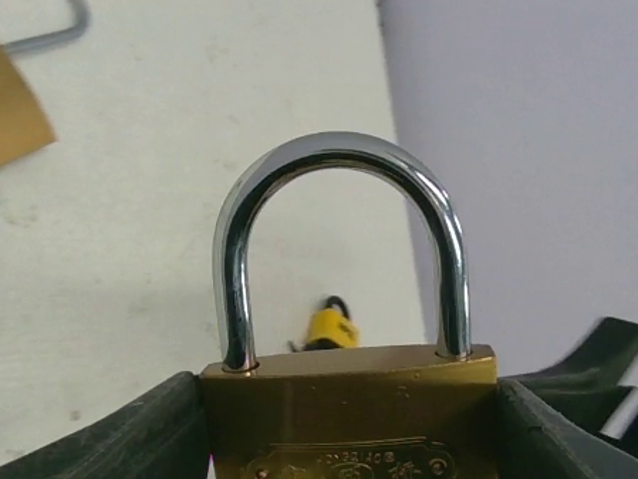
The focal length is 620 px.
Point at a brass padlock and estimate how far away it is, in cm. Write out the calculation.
Pixel: (351, 428)
Endpoints: (224, 352), (490, 347)
Apparent size = √((490 − 224)² + (352 − 347)²) = 266 px
Actual size ≈ 6.0 cm
Distance = focal length × actual size ÷ apparent size = 620 × 6.0 ÷ 266 = 14.0 cm
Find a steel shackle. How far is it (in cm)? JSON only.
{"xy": [336, 148], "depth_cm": 12.3}
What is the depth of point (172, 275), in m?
0.403
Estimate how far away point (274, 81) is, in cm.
55.0
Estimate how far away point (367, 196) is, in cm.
67.2
